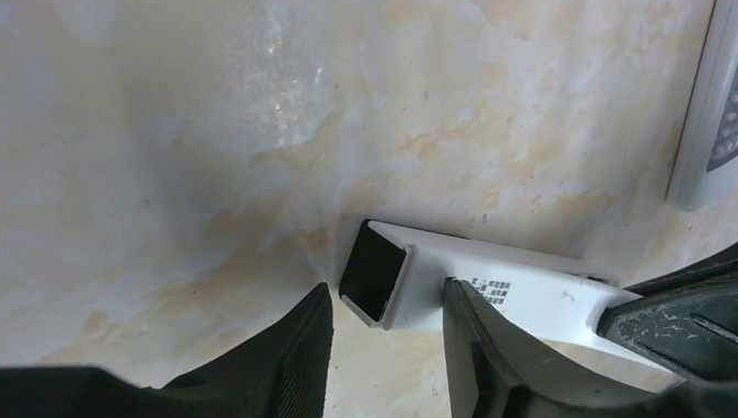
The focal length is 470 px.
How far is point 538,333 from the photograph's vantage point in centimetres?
17.9

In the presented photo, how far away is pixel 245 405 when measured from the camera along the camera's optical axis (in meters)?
0.06

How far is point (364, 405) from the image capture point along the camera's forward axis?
0.19 meters

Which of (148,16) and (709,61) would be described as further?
(709,61)

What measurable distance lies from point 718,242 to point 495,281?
30.7 centimetres

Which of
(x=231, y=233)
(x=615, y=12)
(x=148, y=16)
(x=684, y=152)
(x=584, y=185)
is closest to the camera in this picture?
(x=148, y=16)

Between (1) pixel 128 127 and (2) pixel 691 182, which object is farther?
(2) pixel 691 182

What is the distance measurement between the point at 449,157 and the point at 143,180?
3.79 inches

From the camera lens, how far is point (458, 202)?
17.6cm

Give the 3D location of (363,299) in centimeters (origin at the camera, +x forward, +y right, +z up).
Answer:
(14.8, -0.2, -2.8)

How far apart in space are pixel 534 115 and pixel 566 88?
0.065 feet

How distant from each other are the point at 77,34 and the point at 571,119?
0.562ft

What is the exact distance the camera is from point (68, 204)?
0.11 m

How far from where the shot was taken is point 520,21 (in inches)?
6.25

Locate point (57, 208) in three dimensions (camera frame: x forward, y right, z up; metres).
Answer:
(0.106, -0.068, 0.000)

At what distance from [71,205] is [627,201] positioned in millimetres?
248

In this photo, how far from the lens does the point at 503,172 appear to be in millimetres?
183

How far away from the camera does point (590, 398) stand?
6.9 cm

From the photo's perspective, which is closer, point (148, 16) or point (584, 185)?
point (148, 16)

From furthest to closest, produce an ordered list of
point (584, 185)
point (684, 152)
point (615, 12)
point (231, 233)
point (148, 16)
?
point (684, 152) → point (584, 185) → point (615, 12) → point (231, 233) → point (148, 16)

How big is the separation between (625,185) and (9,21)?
9.88 inches

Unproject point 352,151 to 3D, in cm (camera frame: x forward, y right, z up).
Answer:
(14.2, -0.5, 1.7)

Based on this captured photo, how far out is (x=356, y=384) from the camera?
183 mm
